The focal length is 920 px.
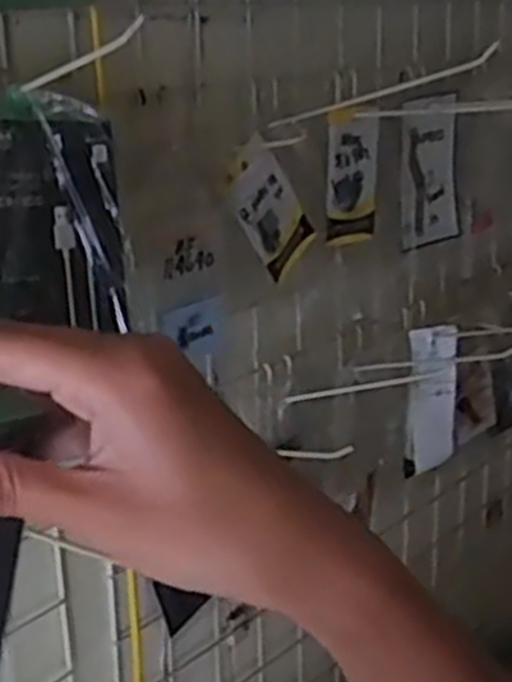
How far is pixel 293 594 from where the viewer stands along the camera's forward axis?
252 mm

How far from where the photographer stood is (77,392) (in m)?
0.239

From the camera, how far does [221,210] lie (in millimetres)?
679

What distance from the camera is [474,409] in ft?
3.370

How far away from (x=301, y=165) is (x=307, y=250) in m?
0.070

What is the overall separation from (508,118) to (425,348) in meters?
0.253

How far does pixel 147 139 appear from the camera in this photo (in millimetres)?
619

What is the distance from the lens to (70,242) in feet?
1.502

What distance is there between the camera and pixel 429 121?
32.39 inches

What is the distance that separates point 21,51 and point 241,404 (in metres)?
0.333

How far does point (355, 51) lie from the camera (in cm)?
75.8

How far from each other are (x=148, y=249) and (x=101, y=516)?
0.411 m

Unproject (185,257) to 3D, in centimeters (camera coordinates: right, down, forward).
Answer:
(-5.0, -5.8, 63.6)

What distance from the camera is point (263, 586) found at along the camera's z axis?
25.0 cm

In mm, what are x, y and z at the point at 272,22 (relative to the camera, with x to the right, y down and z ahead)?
(11, -237, 682)

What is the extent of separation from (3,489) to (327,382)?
0.584 meters

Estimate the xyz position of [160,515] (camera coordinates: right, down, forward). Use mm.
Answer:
(-26, 46, 242)
